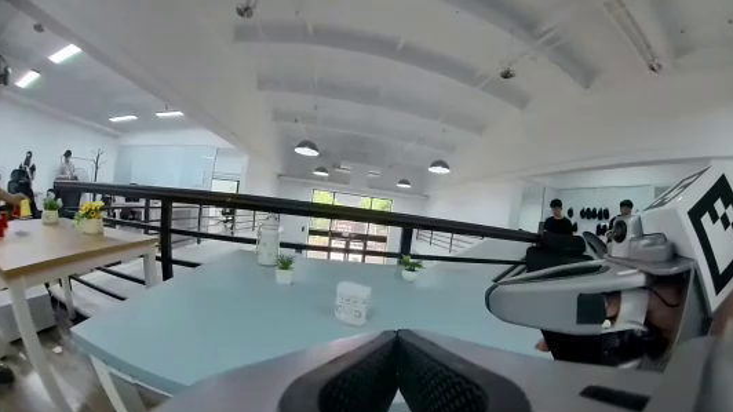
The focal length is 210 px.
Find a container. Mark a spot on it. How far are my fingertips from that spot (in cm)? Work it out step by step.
Where the fingertips would meet: pixel (409, 327), depth ≈ 11.0 cm
Container: pixel (354, 303), depth ≈ 41.7 cm
Forward = object depth - fingertip depth = 41.7 - 11.0 = 30.7 cm
Right of the fingertips ≈ -9.1 cm
Down from the fingertips ≈ 9.6 cm
Total distance = sqrt(forward^2 + right^2 + down^2) = sqrt(30.7^2 + (-9.1)^2 + 9.6^2) = 33.4 cm
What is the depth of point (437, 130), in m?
5.136
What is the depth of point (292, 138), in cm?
599.8
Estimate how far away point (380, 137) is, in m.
5.465
